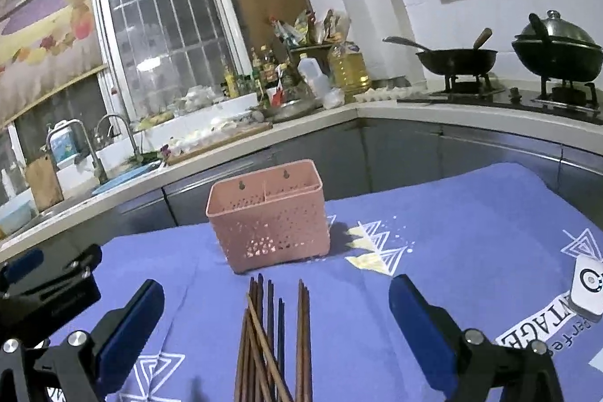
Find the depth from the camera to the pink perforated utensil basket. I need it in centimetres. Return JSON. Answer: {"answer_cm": 37.9}
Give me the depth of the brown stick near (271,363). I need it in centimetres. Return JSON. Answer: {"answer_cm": 24.3}
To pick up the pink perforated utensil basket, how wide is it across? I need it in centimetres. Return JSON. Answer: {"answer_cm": 15.7}
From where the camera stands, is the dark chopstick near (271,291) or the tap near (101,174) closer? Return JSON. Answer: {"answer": "dark chopstick"}
